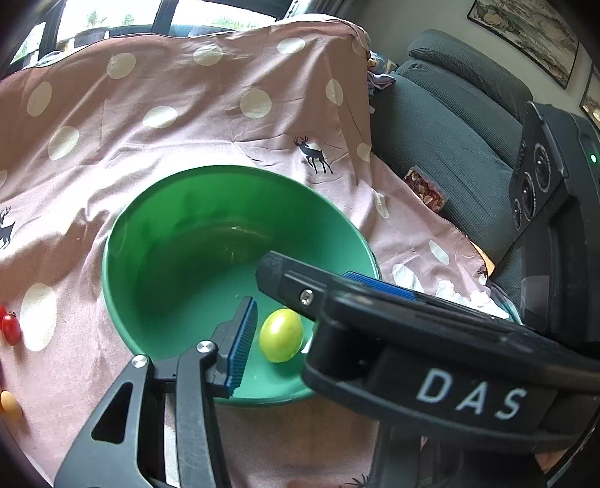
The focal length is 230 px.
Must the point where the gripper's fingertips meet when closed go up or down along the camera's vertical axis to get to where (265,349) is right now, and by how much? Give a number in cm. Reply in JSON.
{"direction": "down", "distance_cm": 4.2}

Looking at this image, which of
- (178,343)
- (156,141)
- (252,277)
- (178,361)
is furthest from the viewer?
(156,141)

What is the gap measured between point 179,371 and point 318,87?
53.7 cm

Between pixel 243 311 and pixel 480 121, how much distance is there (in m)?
0.862

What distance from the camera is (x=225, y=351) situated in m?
0.077

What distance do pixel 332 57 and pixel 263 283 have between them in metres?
0.558

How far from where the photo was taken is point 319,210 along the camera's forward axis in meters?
0.223

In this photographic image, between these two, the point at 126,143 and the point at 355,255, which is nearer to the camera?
the point at 355,255

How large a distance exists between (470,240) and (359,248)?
445 mm

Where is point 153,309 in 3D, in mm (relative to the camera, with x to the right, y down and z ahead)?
(-118, 52, 153)

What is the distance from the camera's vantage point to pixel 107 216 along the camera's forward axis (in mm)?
164

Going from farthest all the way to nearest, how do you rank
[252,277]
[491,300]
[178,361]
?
[491,300], [252,277], [178,361]

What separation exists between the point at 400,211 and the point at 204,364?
0.521 metres

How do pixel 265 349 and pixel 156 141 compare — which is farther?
pixel 156 141

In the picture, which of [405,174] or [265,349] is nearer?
[265,349]

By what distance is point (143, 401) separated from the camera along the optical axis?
47 millimetres

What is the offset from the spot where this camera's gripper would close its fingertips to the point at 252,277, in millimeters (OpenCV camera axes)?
(-47, -3, 92)

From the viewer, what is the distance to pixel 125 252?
12.9 cm

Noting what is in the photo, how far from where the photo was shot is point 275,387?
0.504ft

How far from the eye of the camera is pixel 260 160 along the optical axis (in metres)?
0.376

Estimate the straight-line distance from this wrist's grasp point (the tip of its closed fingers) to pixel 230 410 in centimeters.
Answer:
10.3

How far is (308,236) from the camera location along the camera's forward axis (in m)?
0.237

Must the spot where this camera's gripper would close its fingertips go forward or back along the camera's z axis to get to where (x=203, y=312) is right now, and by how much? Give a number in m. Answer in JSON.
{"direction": "forward", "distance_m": 0.051}

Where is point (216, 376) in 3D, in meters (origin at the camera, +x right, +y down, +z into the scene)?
(-0.030, 0.046, 0.068)

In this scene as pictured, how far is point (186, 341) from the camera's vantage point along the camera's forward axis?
0.156 metres

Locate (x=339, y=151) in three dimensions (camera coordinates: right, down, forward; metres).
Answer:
(0.087, -0.208, 0.475)

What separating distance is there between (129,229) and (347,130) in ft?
1.657
